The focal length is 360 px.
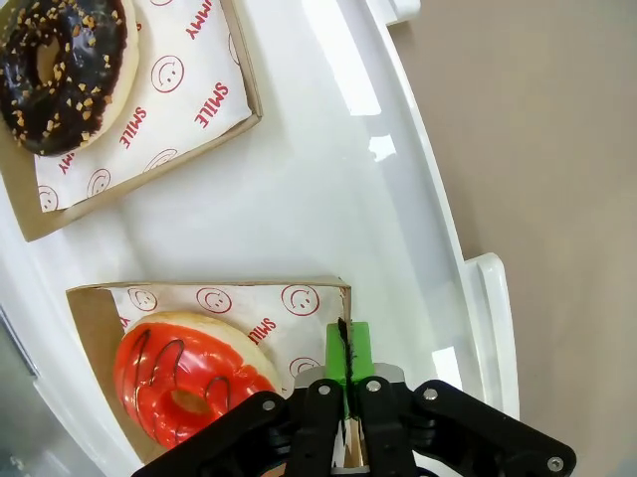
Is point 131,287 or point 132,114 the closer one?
point 132,114

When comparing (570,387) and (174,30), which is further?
(570,387)

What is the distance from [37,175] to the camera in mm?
150

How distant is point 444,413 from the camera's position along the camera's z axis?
0.289 ft

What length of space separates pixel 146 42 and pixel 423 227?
149 millimetres

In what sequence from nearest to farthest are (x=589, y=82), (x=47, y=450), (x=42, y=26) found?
(x=42, y=26) < (x=589, y=82) < (x=47, y=450)

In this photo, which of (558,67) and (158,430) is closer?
(558,67)

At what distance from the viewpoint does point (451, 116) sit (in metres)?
0.145

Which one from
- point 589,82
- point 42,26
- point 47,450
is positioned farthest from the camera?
point 47,450

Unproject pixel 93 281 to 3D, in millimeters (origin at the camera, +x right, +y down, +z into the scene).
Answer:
(-127, 22, 177)

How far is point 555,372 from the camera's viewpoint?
182 mm

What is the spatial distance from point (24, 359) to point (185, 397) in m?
0.140

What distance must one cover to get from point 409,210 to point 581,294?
120 millimetres

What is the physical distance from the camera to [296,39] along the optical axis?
133 mm

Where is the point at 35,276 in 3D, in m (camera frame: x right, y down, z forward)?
(-0.179, 0.022, 0.179)

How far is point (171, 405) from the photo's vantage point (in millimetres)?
155

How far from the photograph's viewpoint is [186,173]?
15.6 cm

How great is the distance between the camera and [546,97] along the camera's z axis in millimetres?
137

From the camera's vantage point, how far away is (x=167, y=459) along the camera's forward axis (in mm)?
77

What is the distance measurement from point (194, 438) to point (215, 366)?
0.221 ft

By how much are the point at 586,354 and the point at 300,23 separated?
0.245 metres

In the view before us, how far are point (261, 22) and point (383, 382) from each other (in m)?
0.145

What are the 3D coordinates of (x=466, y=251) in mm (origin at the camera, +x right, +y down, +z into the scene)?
(71, 4, 163)
